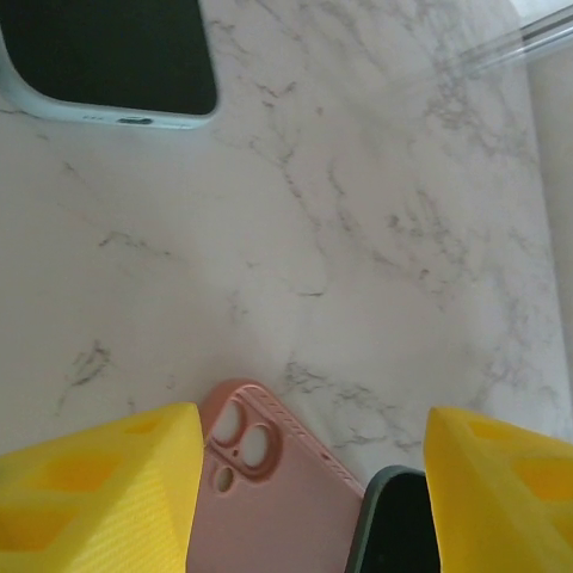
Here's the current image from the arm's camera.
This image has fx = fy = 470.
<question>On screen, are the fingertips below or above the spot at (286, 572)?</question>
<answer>In the shot, the fingertips are above the spot at (286, 572).</answer>
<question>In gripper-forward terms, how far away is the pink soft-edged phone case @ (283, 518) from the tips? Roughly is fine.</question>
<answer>It's 4 centimeters.</answer>
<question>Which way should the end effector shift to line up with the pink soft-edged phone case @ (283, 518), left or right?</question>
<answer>Left, as far as I can tell.</answer>
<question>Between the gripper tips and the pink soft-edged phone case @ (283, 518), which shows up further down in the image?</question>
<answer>The pink soft-edged phone case @ (283, 518) is further down in the image.</answer>
